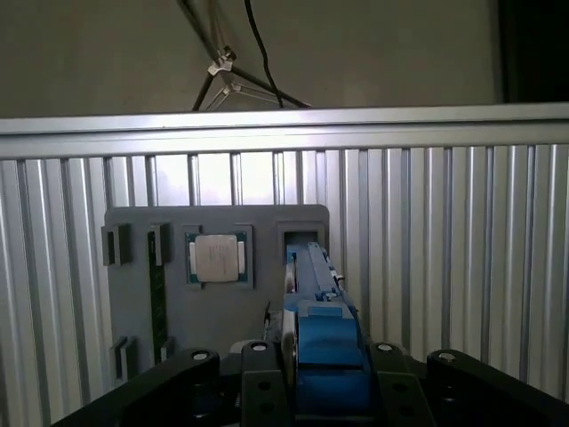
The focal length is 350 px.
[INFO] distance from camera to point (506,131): 12.9 in.
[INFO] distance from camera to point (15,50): 43.3 in.
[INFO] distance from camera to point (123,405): 3.2 in.
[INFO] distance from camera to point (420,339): 13.4 in.
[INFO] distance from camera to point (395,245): 13.2 in.
